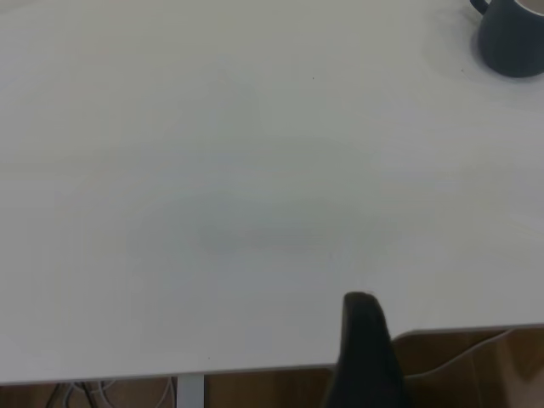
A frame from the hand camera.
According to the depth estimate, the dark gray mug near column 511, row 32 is 525 mm from the camera.
